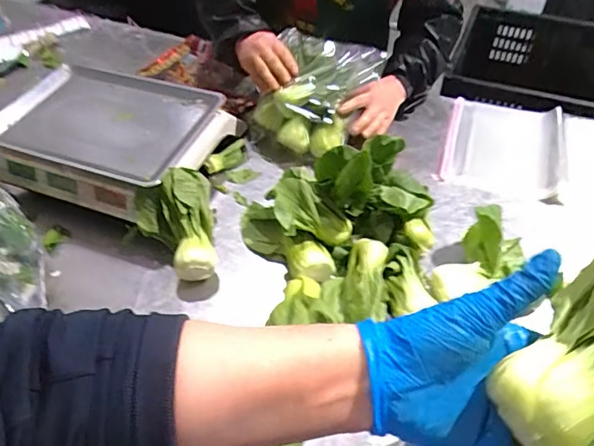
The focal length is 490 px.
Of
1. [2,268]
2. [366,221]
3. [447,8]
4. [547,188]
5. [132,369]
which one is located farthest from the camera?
[447,8]

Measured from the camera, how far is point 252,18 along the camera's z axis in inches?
37.76

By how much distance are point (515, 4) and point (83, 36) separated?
197.5 cm

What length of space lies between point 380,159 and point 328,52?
24.4cm

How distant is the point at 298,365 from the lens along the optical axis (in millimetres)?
281

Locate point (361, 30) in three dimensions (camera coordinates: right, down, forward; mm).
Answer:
(133, -396, 999)

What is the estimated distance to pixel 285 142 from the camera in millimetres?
888

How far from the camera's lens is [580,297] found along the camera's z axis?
0.295 m

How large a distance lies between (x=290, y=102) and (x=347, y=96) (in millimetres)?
103

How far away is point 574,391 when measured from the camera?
250 mm

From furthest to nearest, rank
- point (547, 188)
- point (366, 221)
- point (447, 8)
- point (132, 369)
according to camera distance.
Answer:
point (447, 8)
point (547, 188)
point (366, 221)
point (132, 369)

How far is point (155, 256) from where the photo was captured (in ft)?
2.518

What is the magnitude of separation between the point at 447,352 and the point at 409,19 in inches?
34.90

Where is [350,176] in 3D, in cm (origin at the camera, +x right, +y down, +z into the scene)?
(7.5, -6.6, 67.9)

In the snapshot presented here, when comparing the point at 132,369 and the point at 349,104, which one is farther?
the point at 349,104

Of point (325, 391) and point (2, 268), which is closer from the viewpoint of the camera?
point (325, 391)

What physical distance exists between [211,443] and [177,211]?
1.555 feet

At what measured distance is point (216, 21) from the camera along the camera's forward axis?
963mm

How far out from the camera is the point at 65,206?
0.793m

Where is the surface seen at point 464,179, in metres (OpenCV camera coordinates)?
(0.293, -0.075, 0.849)

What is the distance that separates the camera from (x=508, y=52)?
1.346 metres

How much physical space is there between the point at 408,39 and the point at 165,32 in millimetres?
586

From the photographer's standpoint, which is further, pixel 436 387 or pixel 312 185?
pixel 312 185
